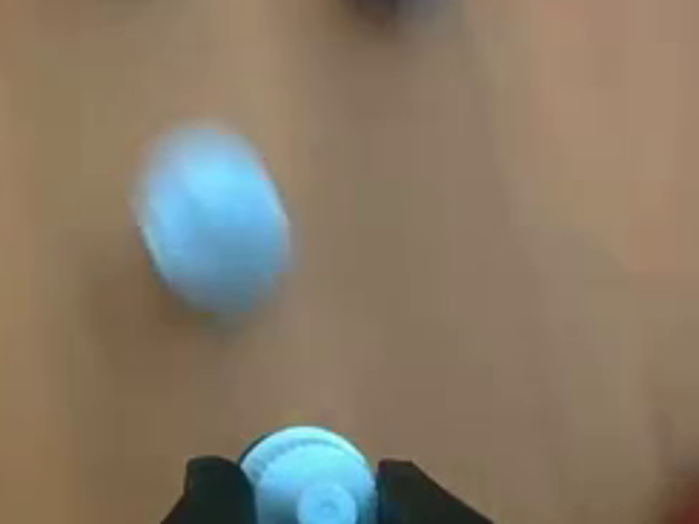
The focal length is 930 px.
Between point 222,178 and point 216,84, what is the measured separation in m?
0.049

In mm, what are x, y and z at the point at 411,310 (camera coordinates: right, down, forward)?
(9, 8, 150)

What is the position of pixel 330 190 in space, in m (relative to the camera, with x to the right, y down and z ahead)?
(-0.003, -0.011, 0.150)

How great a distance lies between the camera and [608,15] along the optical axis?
162 millimetres

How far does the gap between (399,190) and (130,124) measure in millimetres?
44

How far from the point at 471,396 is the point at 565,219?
0.107ft

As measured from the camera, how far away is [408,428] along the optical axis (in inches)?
5.79

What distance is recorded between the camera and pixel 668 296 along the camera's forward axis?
6.18 inches

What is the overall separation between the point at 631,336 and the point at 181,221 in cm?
8.1

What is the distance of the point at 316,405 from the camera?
0.477 feet

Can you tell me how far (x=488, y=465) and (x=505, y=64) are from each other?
0.065 m

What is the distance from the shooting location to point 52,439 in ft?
0.453

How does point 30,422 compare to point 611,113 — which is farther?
point 611,113

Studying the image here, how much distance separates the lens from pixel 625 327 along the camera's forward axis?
0.155 meters

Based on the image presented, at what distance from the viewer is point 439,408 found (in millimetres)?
148

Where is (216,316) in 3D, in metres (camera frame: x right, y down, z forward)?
(-0.021, 0.009, 0.145)

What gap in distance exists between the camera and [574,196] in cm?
15.7

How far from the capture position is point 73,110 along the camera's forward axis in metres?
0.146

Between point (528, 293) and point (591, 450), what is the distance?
0.088 feet
